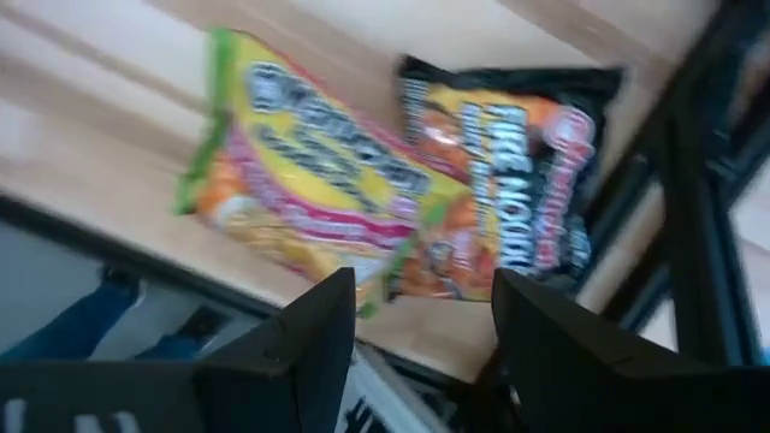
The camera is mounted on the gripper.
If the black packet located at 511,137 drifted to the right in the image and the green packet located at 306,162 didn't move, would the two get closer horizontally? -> No.
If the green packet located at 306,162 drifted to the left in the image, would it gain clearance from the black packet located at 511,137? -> Yes.
